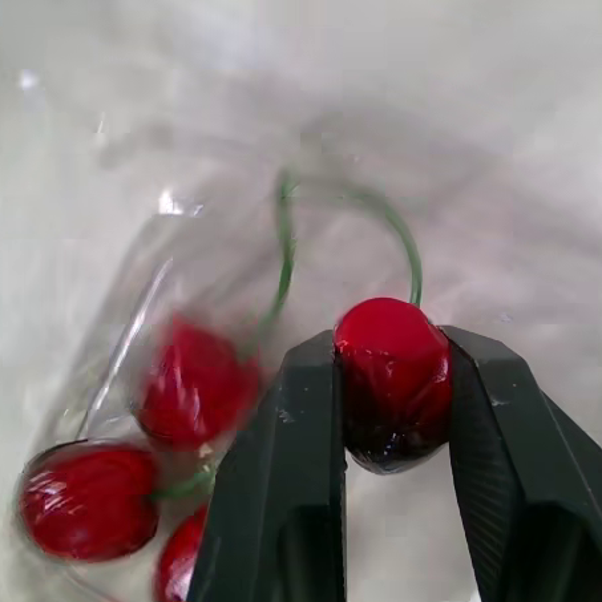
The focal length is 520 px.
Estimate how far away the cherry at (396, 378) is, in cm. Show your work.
True size ≈ 2.9 cm
Endpoints: (387, 298), (406, 468)
Size in pixels = √((406 - 387)² + (468 - 298)²) = 171 px
Depth = focal length × true size / size in pixels = 520 × 2.9 / 171 = 8.8 cm
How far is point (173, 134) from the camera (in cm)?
13.5
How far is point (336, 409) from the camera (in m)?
0.070
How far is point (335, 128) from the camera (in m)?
0.128
